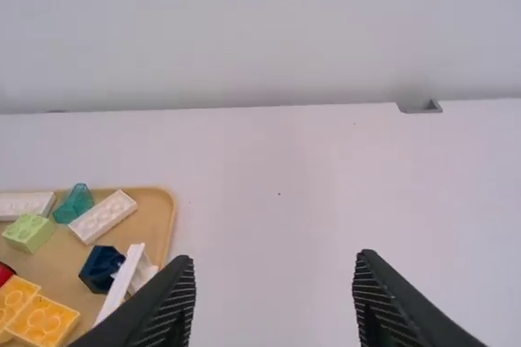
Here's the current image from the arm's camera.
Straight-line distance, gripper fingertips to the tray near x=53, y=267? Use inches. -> 13.4 inches.
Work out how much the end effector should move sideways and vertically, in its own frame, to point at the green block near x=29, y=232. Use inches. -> Left by 9.7 inches, down by 6.4 inches.
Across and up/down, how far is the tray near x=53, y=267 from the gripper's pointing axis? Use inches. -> Left by 8.5 inches, down by 7.4 inches.
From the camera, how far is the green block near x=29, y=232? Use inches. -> 13.8 inches.
